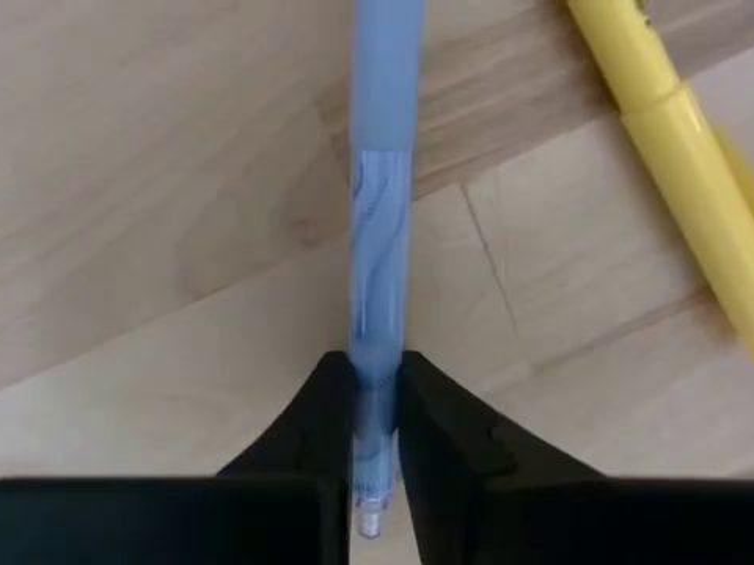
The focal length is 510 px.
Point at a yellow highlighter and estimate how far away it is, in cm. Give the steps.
Position in the image: (687, 164)
Edges: (660, 194), (737, 148)
Apparent size = √((737 − 660)² + (194 − 148)²) = 90 px
Actual size ≈ 1.5 cm
Depth = focal length × actual size / apparent size = 510 × 1.5 / 90 = 8.5 cm
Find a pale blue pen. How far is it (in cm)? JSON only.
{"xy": [379, 206], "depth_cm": 8.0}
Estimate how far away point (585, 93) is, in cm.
8.4
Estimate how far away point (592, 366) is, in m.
0.097
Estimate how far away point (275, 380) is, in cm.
9.5
